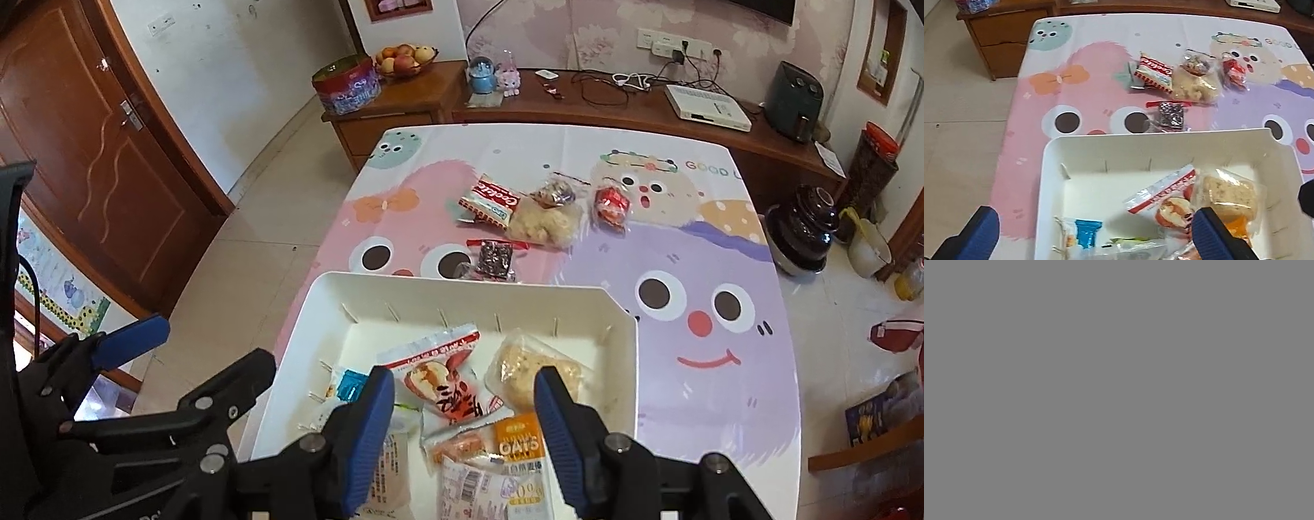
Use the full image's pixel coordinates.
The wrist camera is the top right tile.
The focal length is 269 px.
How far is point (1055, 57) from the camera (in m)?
0.52
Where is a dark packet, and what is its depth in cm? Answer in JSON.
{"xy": [1170, 116], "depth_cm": 39.4}
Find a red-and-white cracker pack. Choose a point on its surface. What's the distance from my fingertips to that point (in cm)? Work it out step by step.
Where the fingertips would meet: at (1091, 208), depth ≈ 13.1 cm
Red-and-white cracker pack: at (1153, 72), depth ≈ 42.3 cm
Ahead = object depth - fingertip depth = 42.3 - 13.1 = 29.2 cm
Right of the fingertips ≈ 10.0 cm
Down from the fingertips ≈ -14.3 cm
Straight-line distance = sqrt(ahead^2 + right^2 + down^2) = sqrt(29.2^2 + 10.0^2 + (-14.3)^2) = 34.0 cm
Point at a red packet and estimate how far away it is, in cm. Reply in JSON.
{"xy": [1235, 72], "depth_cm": 42.1}
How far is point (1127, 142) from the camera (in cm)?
31.8
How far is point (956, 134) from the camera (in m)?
1.28
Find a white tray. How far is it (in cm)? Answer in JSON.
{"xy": [1181, 144], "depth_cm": 31.9}
